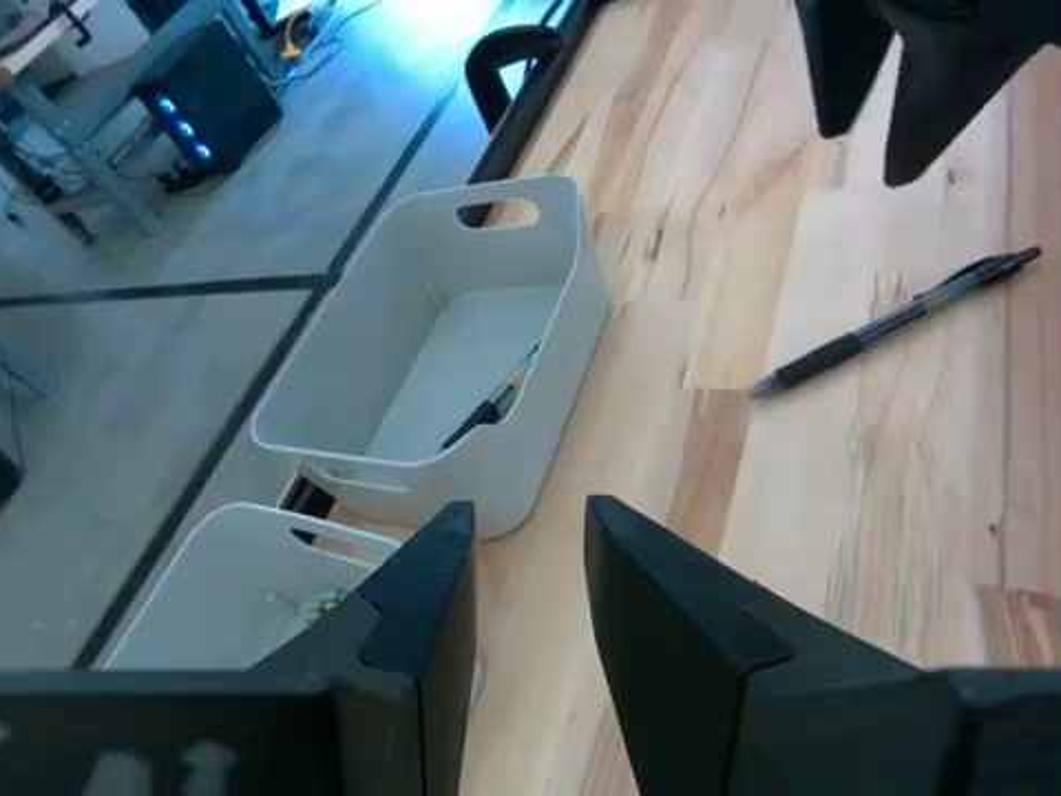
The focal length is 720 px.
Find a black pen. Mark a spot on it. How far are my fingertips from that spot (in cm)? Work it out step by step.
Where the fingertips would meet: at (526, 531), depth ~ 11.0 cm
Black pen: at (980, 275), depth ~ 33.0 cm
Ahead = object depth - fingertip depth = 33.0 - 11.0 = 22.0 cm
Right of the fingertips ~ 23.2 cm
Down from the fingertips ~ -8.0 cm
Straight-line distance = sqrt(ahead**2 + right**2 + down**2) = sqrt(22.0**2 + 23.2**2 + (-8.0)**2) = 33.0 cm
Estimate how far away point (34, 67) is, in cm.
307.1
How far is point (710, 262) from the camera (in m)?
0.420
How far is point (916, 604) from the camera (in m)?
0.264
